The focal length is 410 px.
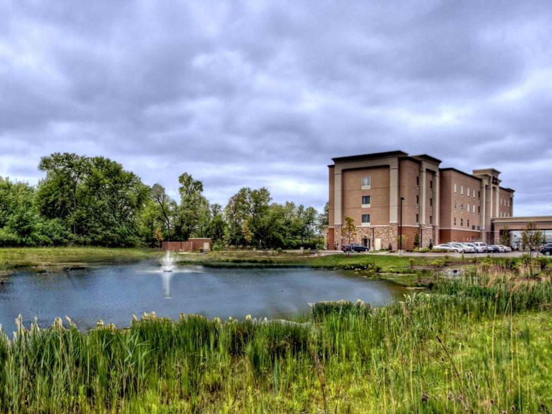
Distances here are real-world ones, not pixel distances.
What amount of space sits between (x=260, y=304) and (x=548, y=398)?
50.1 ft

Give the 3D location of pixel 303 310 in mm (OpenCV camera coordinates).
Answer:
(1158, 4668, 18206)

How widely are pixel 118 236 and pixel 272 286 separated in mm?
47831

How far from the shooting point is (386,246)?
58.1 m

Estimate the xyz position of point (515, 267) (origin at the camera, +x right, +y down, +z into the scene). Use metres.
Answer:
(13.02, 3.50, 24.56)

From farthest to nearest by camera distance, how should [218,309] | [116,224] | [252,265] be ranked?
[116,224] > [252,265] > [218,309]

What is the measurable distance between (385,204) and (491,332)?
49335 millimetres

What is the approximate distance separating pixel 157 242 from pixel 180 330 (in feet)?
216

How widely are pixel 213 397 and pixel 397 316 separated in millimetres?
6125

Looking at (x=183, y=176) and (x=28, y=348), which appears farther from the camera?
(x=183, y=176)

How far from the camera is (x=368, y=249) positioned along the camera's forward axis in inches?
2192

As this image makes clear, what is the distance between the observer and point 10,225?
54.4 meters

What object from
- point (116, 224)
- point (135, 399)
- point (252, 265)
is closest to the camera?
point (135, 399)

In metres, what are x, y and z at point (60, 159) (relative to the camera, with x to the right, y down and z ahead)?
(-39.55, -8.62, 70.69)

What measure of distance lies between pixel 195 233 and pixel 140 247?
10.3 meters

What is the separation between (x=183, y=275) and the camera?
33.6 metres

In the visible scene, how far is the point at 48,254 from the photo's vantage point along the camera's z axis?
49.3 meters

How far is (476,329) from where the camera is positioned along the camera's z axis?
10812 mm

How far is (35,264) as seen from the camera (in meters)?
38.6

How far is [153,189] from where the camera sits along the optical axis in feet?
245

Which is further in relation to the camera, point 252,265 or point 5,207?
point 5,207

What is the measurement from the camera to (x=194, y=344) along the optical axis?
859 centimetres

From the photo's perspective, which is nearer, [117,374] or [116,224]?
[117,374]
